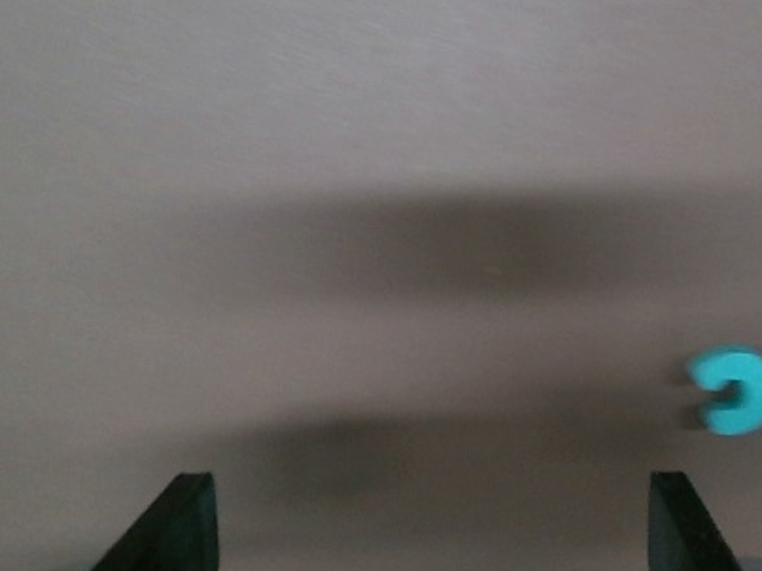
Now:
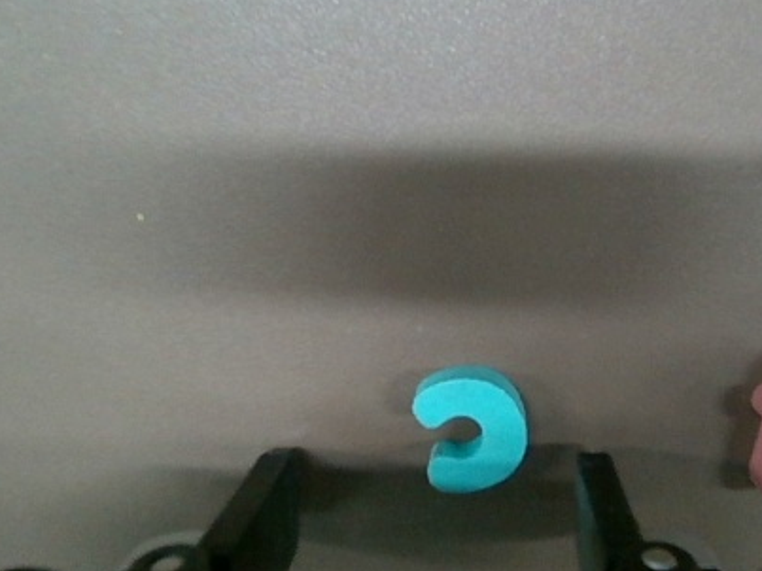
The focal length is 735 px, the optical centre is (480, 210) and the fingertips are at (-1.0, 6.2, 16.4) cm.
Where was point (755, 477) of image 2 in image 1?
out of view
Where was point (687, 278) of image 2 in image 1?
out of view
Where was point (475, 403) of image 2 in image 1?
[740, 370]
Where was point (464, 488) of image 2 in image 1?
[739, 430]
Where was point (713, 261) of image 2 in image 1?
out of view
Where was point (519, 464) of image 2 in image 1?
out of view
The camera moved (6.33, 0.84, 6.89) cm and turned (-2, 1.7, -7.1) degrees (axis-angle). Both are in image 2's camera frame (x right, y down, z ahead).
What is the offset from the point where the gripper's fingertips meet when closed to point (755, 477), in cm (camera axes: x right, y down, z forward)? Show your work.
In image 1: out of view, so can't triangulate
Depth by eye ≈ 15.3 cm
Right of the camera = (x - centre x) · depth / focal length = (755 - 480) · 15.3 / 735 = 5.7 cm
Down from the camera = (y - centre y) · depth / focal length = (477 - 210) · 15.3 / 735 = 5.6 cm
Offset = (right, down, depth) - fingertips = (5.7, 5.6, 15.3) - (-1.0, 6.2, 16.4) = (6.7, -0.6, -1.1) cm
If I closed now, would that point be between the fingertips? no
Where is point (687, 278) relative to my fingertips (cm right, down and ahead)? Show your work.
In image 1: out of view, so can't triangulate
Depth by eye ≈ 14.8 cm
Right of the camera = (x - centre x) · depth / focal length = (687 - 480) · 14.8 / 735 = 4.2 cm
Down from the camera = (y - centre y) · depth / focal length = (278 - 210) · 14.8 / 735 = 1.4 cm
Offset = (right, down, depth) - fingertips = (4.2, 1.4, 14.8) - (-1.0, 6.2, 16.4) = (5.2, -4.8, -1.6) cm
If I closed now, would that point be between the fingertips? no
